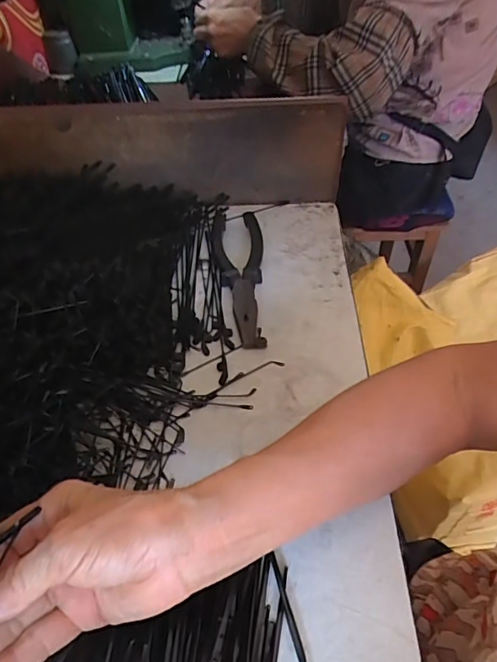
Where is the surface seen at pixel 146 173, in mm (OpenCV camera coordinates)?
(-119, -185, 562)

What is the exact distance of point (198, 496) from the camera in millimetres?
238

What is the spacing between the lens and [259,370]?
1.337ft

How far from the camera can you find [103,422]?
37.7 centimetres

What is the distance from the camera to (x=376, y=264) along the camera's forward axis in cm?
73.3

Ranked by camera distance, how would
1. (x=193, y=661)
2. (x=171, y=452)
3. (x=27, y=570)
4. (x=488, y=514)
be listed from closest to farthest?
(x=27, y=570) → (x=193, y=661) → (x=171, y=452) → (x=488, y=514)

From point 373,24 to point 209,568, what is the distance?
0.779 metres

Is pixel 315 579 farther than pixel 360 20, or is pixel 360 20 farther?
pixel 360 20

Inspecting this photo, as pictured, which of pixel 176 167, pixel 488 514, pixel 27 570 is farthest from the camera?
pixel 488 514

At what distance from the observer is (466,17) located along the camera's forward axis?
768 mm

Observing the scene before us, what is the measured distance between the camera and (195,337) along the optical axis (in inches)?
17.11

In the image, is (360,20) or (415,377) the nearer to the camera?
(415,377)

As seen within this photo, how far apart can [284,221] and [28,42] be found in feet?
2.153

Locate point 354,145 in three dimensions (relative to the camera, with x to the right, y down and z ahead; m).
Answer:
(0.218, -0.383, 0.986)

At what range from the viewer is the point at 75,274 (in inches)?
16.40

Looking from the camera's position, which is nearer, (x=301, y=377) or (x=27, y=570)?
(x=27, y=570)

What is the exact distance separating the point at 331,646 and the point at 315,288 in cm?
30.1

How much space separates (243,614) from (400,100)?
35.01 inches

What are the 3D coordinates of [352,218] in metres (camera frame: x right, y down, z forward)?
(0.220, -0.237, 1.013)

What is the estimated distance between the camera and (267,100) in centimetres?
52.7

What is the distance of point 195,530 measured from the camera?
0.231m

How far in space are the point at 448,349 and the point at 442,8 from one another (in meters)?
0.701

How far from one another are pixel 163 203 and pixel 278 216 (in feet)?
0.441
